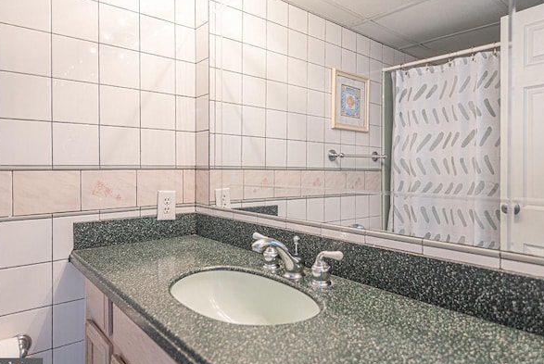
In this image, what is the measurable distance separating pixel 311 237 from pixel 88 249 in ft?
2.66

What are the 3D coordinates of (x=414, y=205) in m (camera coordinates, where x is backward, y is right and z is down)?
(-0.91, 0.36, 0.06)

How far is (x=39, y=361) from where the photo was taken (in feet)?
4.00

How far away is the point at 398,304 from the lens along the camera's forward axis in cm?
80

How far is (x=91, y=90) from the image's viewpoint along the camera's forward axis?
1326mm

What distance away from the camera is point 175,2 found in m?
1.56

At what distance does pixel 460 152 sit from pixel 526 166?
15 cm

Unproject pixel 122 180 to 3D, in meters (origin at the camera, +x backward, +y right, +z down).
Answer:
(-1.41, -0.57, -0.01)

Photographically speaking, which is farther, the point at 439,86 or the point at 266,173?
the point at 266,173

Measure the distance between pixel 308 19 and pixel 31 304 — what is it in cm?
133

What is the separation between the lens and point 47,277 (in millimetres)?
1250

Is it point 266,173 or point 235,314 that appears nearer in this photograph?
point 235,314

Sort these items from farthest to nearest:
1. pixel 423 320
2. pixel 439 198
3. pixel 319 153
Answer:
1. pixel 319 153
2. pixel 439 198
3. pixel 423 320

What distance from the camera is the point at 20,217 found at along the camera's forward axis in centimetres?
119

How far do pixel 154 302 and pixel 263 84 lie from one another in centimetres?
94

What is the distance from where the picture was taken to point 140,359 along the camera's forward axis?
827 millimetres

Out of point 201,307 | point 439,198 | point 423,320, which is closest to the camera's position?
point 423,320

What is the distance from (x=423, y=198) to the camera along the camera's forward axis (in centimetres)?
90

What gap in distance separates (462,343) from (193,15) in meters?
1.57

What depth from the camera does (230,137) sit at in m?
1.53

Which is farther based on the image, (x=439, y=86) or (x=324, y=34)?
(x=324, y=34)

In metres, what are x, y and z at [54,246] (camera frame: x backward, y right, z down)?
(-1.26, -0.74, 0.22)

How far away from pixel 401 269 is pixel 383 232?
0.11 m
